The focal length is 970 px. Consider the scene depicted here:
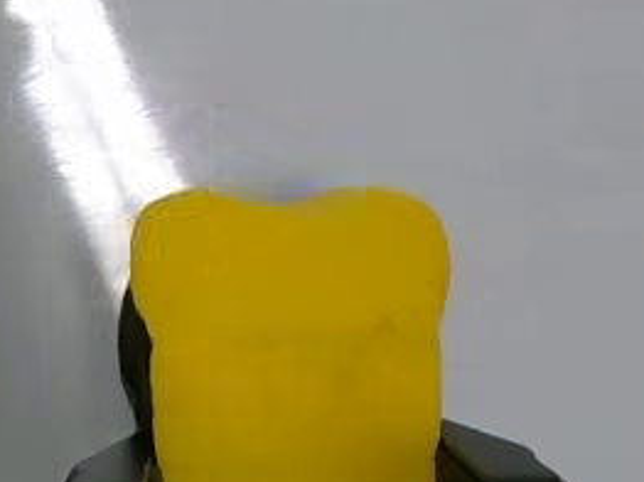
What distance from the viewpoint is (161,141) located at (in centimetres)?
12.5

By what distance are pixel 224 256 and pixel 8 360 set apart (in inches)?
1.39

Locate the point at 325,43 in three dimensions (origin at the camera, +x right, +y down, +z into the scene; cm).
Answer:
(0.0, -2.6, 13.4)

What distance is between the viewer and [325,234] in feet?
0.317

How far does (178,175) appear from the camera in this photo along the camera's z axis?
0.125 meters

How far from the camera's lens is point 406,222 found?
100mm

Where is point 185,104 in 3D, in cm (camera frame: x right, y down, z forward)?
(-1.8, -1.7, 12.7)

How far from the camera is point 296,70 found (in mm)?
132

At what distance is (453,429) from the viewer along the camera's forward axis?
9.7 cm

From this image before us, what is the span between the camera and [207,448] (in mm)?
84

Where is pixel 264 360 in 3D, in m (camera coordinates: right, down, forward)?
(-0.005, 0.011, 0.089)

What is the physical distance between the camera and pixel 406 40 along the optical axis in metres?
0.138

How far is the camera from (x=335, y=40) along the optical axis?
13.5 cm
